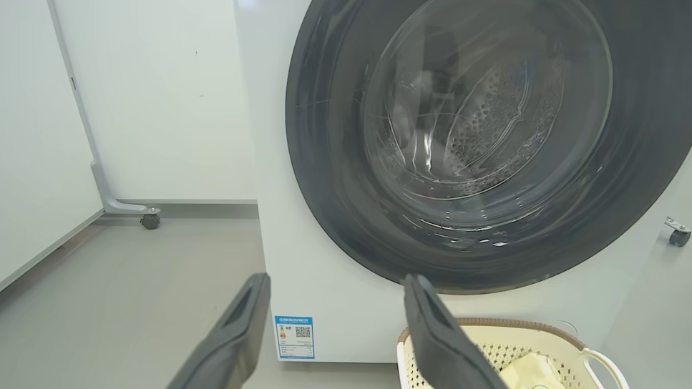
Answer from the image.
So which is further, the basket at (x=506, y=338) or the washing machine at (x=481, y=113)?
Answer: The basket is the more distant one.
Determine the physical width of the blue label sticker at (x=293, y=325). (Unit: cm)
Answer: Around 6.5 cm across.
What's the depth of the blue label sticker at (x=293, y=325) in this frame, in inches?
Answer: Close to 23.8 in.
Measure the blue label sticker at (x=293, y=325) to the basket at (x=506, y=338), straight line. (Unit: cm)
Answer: Estimated: 35.8 cm.
